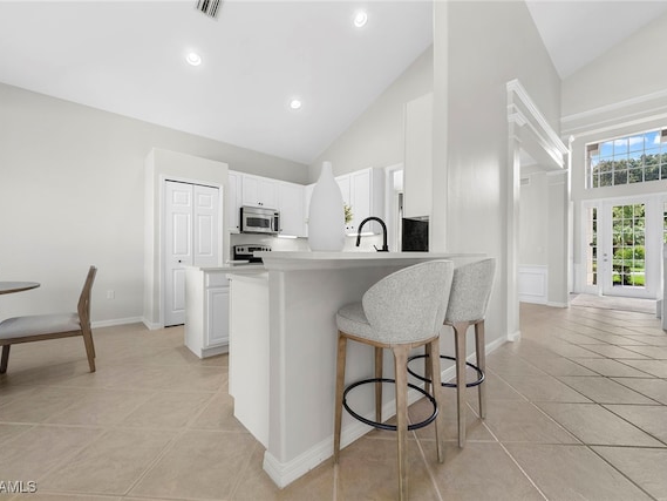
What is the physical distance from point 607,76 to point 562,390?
16.9ft

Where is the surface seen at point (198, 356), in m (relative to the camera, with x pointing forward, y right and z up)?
(2.71, -1.26, -0.98)

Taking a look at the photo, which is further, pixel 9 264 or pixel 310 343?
pixel 9 264

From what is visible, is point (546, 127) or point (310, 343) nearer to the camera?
point (310, 343)

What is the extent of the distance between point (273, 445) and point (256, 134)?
468 cm

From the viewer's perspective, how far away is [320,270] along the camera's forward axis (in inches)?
52.8

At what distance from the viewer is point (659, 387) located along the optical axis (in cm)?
213

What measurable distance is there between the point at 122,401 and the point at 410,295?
2031 mm

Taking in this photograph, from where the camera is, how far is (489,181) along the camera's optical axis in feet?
9.20

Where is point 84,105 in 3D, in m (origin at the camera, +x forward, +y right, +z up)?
(3.63, -3.11, 1.82)

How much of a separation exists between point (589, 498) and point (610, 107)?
18.5ft

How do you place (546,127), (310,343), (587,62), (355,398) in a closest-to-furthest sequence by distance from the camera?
(310,343) < (355,398) < (546,127) < (587,62)

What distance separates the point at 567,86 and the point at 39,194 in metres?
7.71

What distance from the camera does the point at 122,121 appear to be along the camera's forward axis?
12.7ft

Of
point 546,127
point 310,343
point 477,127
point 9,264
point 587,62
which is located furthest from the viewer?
point 587,62

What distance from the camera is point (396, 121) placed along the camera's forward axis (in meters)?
4.71

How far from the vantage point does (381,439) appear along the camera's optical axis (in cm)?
155

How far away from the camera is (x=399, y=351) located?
1.14 meters

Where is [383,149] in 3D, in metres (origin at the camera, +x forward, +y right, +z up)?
(4.84, 0.83, 1.66)

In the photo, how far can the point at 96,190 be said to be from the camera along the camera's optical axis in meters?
3.71

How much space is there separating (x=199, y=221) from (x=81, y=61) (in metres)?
2.08

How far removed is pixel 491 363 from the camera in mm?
2614

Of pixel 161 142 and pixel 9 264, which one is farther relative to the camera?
pixel 161 142
